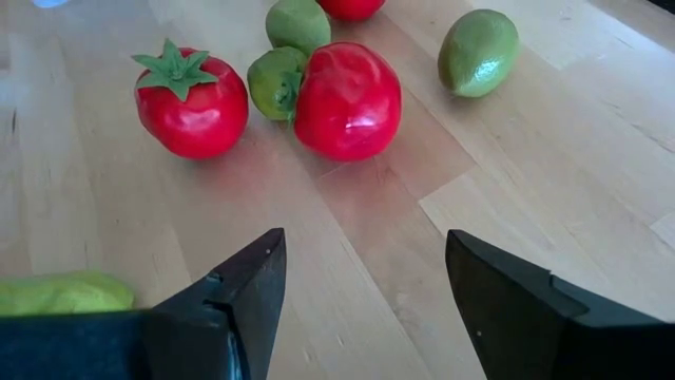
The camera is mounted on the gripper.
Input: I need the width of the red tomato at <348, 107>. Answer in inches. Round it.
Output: 2in
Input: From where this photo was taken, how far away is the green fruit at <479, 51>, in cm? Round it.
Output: 21cm
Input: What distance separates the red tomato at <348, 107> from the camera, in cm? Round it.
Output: 18cm
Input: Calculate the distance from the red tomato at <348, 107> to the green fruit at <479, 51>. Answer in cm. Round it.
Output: 10cm
